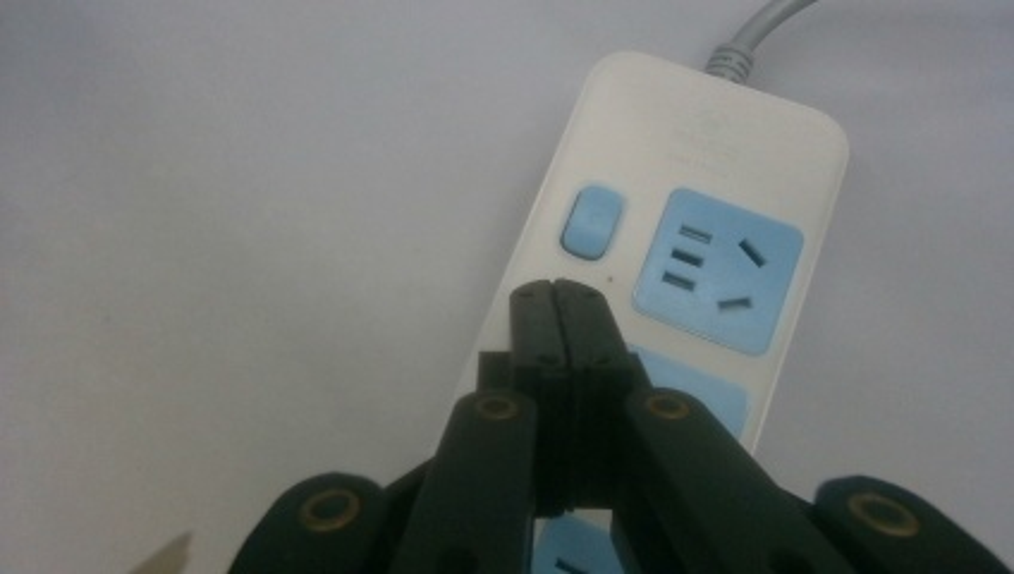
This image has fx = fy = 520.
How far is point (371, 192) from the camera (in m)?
0.170
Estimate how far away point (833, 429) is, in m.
0.149
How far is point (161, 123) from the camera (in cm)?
17.9
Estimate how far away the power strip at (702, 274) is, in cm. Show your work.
Real size ≈ 7.0 cm
Edge pixels: (529, 217), (799, 306)
Size in the image = √((799 - 529)² + (306 - 217)²) = 284 px
Distance from the camera = focal length × real size / size in the image = 520 × 7.0 / 284 = 12.8 cm
